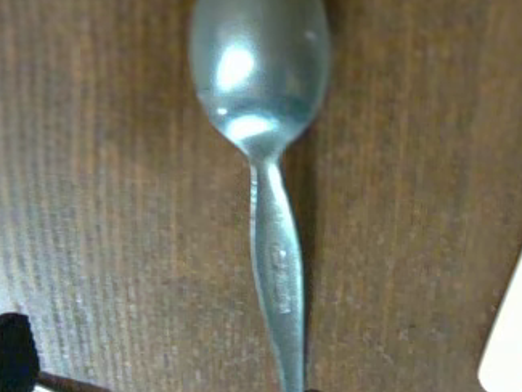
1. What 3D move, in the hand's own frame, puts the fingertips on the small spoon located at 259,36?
0.005 m left, 0.048 m up, 0.033 m forward
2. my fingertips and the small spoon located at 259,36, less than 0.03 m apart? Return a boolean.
false
